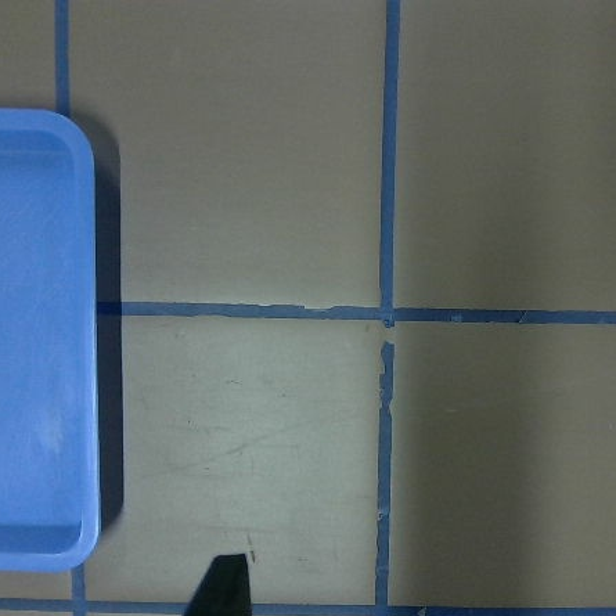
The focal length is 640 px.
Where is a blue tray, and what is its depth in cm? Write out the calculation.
Position in the image: (14, 346)
Opposite edges: (21, 110), (21, 569)
Apparent size = 569 - 110 = 459 px
Real size: about 33.5 cm
Depth = focal length * real size / apparent size = 640 * 33.5 / 459 = 46.7 cm
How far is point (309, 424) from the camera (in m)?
0.493
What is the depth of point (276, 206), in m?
0.474
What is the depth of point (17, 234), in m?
0.472
